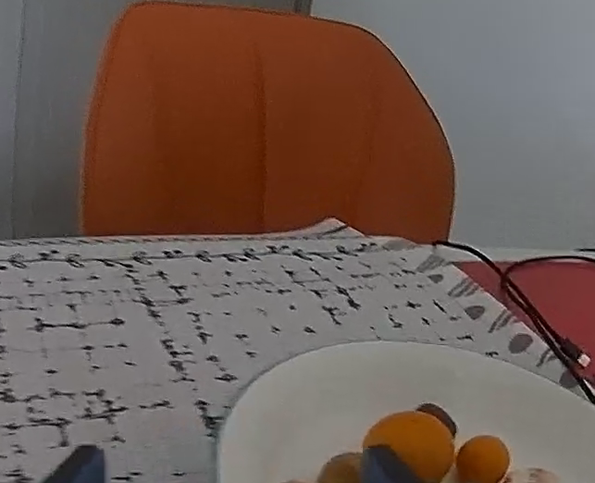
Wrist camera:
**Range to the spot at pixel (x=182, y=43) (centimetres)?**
72.8cm

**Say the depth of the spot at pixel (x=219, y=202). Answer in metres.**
0.762m

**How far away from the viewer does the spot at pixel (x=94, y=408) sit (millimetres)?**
303mm

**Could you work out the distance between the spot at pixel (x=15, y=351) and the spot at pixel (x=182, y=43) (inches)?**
18.9in

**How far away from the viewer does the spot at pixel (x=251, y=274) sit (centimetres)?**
47.0cm

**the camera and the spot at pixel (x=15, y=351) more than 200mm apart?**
yes

